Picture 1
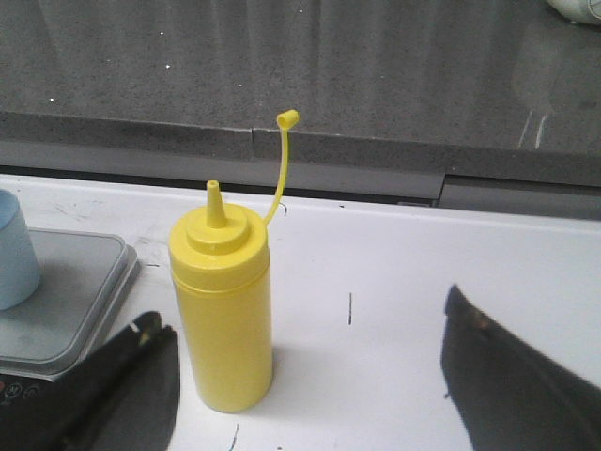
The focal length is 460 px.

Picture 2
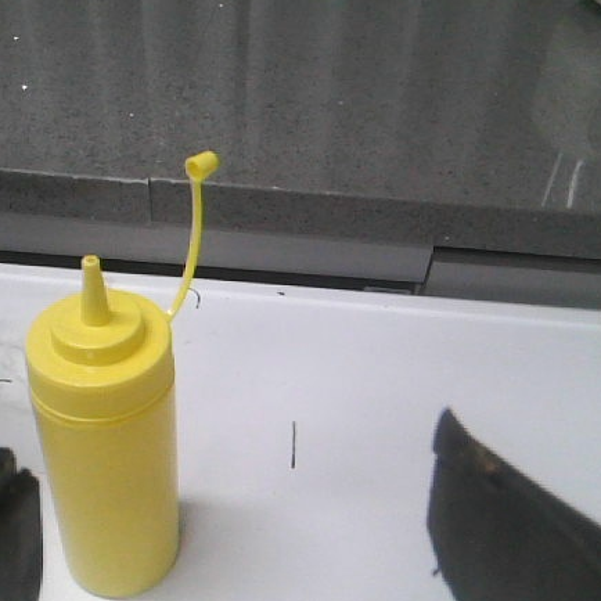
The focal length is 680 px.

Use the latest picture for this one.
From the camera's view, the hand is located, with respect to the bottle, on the right.
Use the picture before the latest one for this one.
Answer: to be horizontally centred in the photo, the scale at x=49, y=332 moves right.
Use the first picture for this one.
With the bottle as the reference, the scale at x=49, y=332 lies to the left in the picture.
